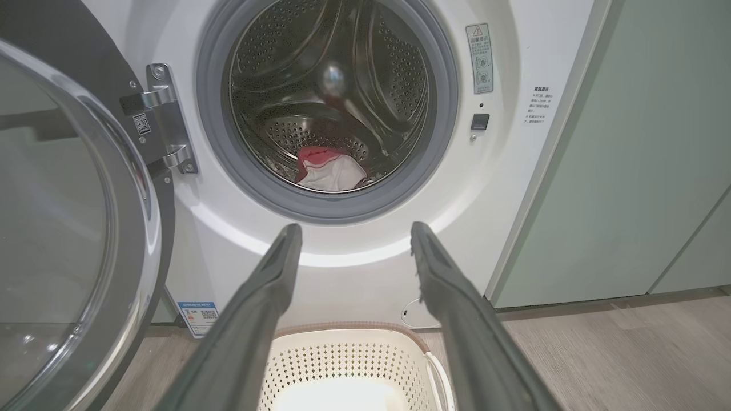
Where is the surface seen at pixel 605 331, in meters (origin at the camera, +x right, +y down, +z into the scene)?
(0.579, 0.325, 0.644)

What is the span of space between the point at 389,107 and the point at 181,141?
1.552ft

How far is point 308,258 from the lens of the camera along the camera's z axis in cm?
48.4

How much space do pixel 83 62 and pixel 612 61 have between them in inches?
22.33

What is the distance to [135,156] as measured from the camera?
0.683ft

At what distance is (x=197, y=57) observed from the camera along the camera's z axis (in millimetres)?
315

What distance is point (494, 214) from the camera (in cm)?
44.9

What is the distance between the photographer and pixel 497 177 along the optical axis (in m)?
0.41

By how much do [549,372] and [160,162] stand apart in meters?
0.78

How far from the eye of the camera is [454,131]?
0.39 metres

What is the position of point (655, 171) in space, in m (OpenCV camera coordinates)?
(0.483, -0.042, 0.441)

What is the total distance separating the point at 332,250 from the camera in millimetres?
487

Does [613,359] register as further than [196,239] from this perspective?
Yes

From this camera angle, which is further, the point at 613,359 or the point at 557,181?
the point at 613,359

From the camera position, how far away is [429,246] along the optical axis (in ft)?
0.29

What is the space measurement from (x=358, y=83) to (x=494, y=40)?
38.4 cm

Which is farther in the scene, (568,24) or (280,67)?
(280,67)

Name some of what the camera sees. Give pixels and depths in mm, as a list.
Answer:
- metal drum (337, 85): 663 mm
